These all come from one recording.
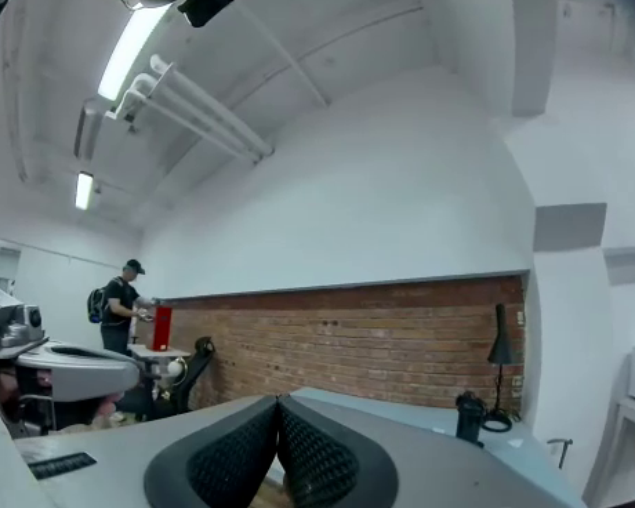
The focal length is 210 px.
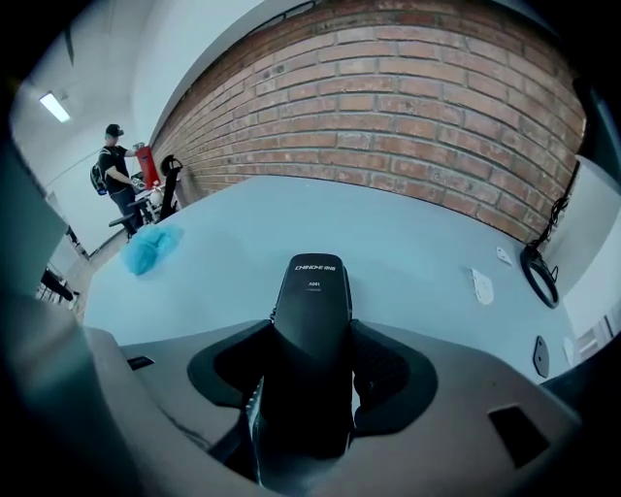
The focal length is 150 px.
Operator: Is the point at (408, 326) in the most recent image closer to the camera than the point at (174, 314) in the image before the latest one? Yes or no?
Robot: yes
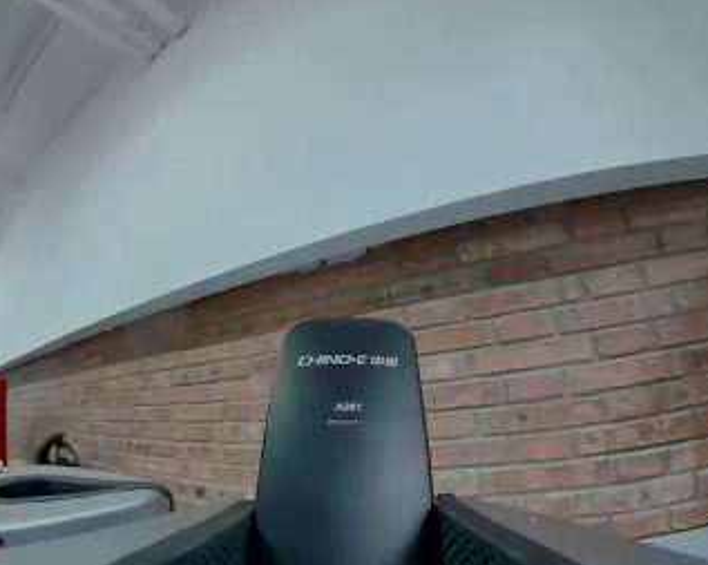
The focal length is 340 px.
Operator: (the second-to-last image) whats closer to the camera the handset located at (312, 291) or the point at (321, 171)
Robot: the handset located at (312, 291)
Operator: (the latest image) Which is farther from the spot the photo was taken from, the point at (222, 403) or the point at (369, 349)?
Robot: the point at (222, 403)
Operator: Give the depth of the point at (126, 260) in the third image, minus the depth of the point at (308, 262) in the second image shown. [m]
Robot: 0.91 meters
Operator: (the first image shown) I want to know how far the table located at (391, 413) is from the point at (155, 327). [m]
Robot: 2.41 meters
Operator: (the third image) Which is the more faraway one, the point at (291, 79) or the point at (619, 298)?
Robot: the point at (291, 79)
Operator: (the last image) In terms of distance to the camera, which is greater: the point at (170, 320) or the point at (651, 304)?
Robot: the point at (170, 320)
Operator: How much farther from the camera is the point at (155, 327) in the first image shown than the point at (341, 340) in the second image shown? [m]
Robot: 1.70 meters
